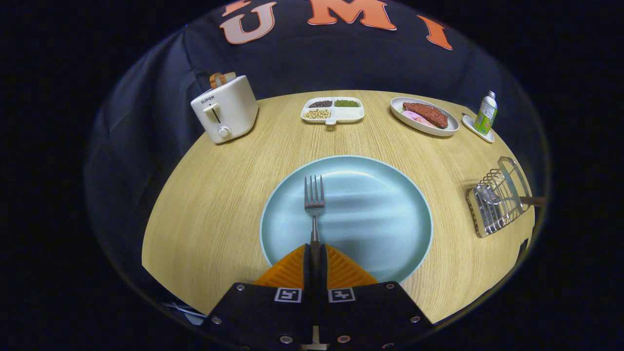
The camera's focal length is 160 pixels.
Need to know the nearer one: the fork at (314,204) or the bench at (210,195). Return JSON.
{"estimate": "fork"}
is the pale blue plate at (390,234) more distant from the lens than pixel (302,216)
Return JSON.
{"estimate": false}
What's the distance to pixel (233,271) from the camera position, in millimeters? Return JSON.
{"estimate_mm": 163}
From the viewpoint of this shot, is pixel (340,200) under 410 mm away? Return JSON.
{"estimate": true}
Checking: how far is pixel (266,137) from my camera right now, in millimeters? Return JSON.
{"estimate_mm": 351}
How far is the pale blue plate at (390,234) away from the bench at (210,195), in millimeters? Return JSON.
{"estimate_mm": 310}
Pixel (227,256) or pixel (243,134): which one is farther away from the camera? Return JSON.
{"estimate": "pixel (243,134)"}
